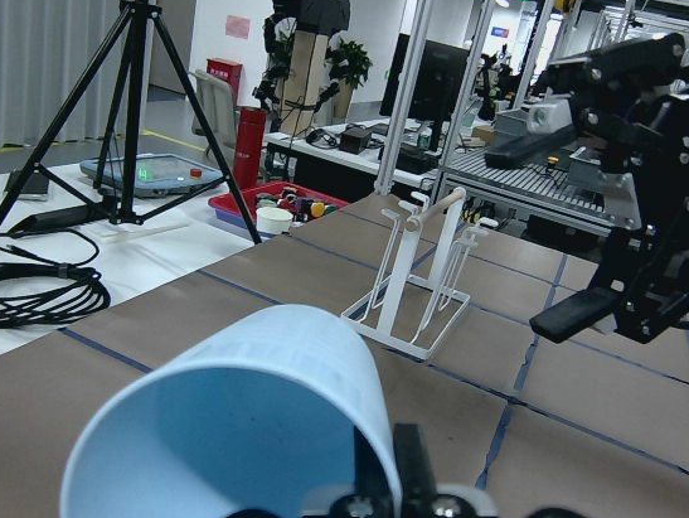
The depth of the surface at 508,479 is 580 mm.
The surface at 508,479 and the surface at 527,512 are 40 mm apart.
In this photo, of the surface at 169,445 and the surface at 72,422, the one closer to the camera is the surface at 169,445.
